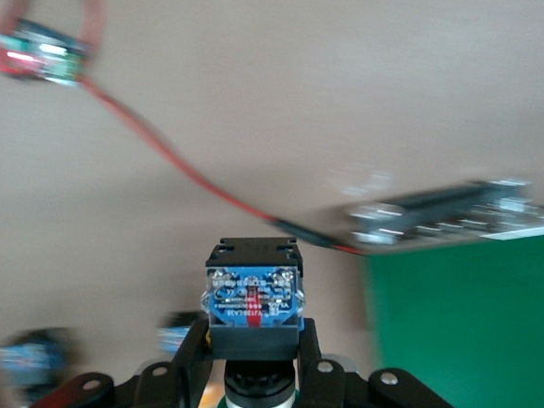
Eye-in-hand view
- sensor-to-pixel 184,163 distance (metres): 0.299
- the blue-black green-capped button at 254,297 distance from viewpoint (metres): 0.133
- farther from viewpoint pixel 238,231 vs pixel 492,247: pixel 238,231
